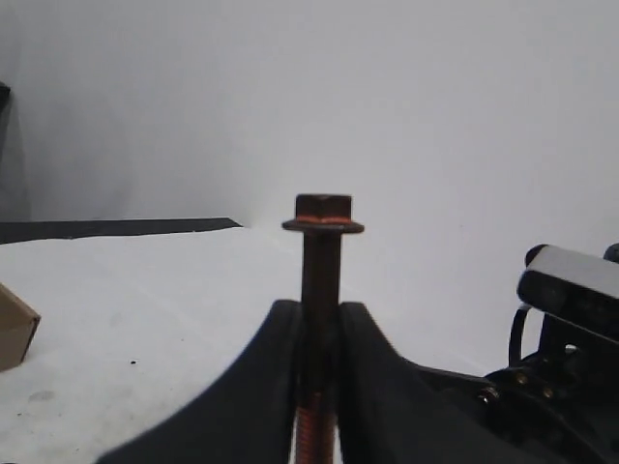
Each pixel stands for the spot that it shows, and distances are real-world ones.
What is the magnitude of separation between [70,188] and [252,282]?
2.250ft

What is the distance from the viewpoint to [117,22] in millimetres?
1030

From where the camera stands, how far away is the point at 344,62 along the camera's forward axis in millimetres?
791

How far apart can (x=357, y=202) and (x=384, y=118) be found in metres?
0.146

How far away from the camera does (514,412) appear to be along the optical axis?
207 millimetres

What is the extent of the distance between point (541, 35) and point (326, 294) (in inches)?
26.39

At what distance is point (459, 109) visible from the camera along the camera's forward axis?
2.334 feet

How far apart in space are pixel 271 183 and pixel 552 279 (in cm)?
70.4

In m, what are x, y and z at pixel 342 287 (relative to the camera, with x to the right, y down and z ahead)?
(0.055, 0.128, 0.803)

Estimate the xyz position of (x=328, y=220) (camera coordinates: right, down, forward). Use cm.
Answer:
(0.4, 0.2, 11.3)

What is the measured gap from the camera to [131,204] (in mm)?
1051

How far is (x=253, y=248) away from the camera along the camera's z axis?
82.5 centimetres

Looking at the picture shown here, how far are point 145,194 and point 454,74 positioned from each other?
0.672 meters

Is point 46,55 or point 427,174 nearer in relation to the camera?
point 427,174

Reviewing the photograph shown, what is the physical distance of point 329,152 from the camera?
2.710ft

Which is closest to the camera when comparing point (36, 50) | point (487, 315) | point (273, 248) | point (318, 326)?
point (318, 326)

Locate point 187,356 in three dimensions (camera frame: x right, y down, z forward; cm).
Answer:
(-11.7, 13.8, 45.6)

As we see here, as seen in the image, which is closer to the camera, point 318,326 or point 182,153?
point 318,326

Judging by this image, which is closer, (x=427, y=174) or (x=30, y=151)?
(x=427, y=174)

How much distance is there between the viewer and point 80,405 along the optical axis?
1.147 feet

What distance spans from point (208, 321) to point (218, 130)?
1.617 ft

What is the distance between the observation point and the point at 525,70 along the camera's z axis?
0.662 meters

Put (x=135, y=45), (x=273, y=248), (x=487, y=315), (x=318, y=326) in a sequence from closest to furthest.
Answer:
(x=318, y=326), (x=487, y=315), (x=273, y=248), (x=135, y=45)
